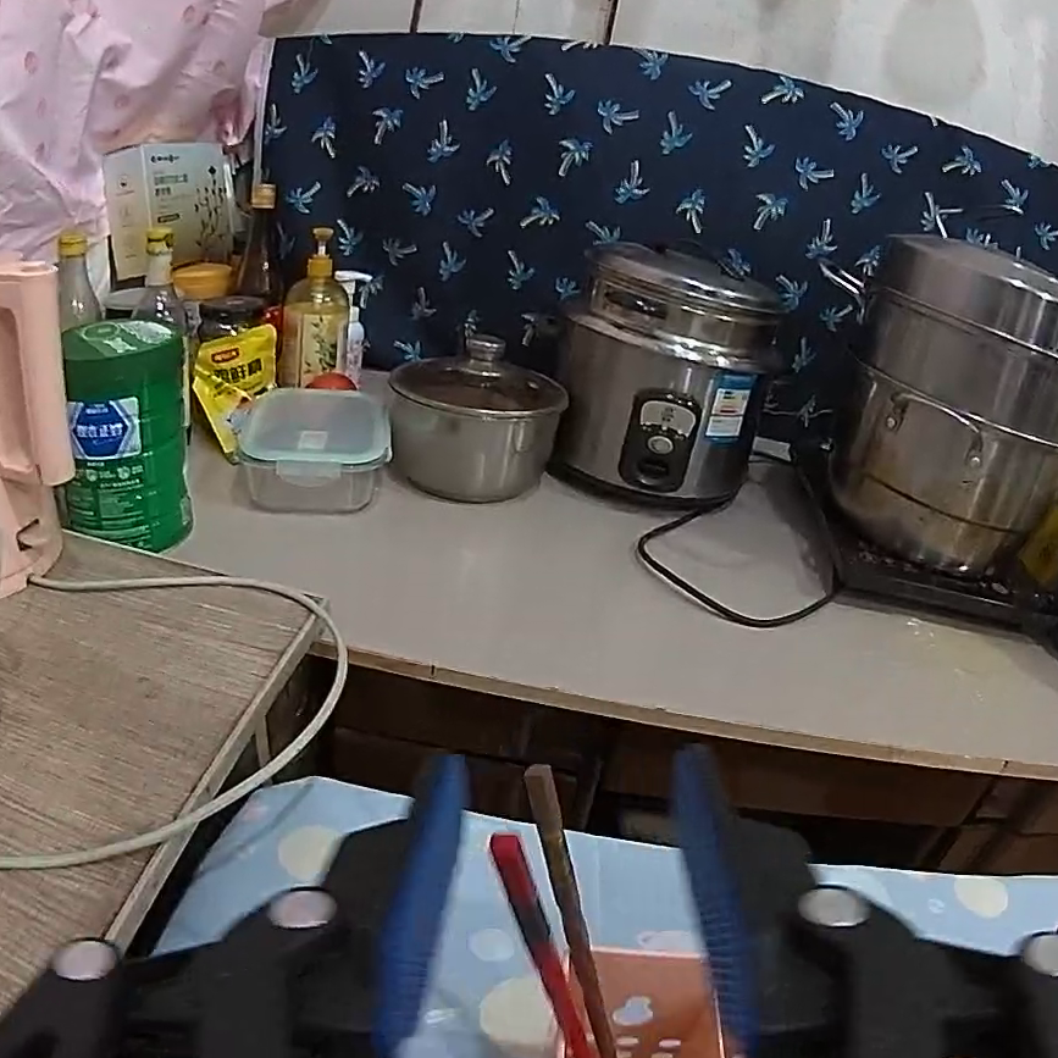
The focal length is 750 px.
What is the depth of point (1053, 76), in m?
0.797
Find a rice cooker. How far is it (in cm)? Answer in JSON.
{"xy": [663, 387], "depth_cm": 73.5}
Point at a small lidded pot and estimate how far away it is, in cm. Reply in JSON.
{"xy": [471, 424], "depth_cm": 71.8}
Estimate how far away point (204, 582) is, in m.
0.519
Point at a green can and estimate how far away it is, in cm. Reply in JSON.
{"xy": [123, 437], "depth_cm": 51.3}
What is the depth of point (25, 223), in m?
0.533
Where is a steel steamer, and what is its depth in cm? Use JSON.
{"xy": [967, 400], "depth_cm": 62.5}
